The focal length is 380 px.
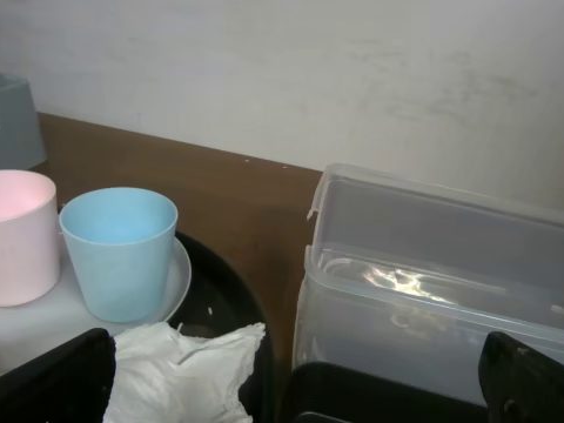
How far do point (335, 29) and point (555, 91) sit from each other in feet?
1.024

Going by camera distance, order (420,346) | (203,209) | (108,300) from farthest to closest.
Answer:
(203,209), (108,300), (420,346)

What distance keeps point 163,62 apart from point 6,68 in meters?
0.281

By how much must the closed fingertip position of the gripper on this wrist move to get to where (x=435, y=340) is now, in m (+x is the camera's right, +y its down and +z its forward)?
(0.090, 0.043, 0.132)

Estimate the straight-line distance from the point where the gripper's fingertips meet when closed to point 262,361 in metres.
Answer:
0.196

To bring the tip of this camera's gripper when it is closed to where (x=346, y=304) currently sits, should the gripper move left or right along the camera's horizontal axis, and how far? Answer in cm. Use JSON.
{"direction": "right", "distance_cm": 3.6}

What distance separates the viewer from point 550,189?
1.866ft

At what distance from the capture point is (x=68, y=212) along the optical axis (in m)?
0.267

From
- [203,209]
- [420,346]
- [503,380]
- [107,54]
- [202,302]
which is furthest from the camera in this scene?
[107,54]

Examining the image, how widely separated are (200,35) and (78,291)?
0.406 metres

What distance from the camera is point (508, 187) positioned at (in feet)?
1.904

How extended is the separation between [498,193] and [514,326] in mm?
440

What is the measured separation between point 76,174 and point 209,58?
0.251m

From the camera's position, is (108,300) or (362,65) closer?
(108,300)

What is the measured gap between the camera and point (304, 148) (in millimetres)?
613

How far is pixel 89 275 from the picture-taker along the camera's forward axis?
10.54 inches

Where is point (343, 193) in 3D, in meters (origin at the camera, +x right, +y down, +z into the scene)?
(0.063, -0.019, 0.387)

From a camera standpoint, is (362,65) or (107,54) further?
(107,54)

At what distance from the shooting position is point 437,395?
236 mm

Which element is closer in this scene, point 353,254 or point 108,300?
point 108,300

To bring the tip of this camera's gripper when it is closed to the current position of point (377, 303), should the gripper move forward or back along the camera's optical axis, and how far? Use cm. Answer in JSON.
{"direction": "forward", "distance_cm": 12.7}

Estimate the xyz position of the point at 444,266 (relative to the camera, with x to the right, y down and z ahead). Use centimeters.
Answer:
(18.0, 6.0, 41.5)

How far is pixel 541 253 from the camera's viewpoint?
38.1 centimetres

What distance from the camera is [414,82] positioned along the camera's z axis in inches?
21.04

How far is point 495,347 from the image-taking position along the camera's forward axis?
0.087 metres

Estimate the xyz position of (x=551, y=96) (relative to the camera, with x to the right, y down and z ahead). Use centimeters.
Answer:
(37.2, -15.8, 50.7)

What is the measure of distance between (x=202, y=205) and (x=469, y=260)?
1.038 feet
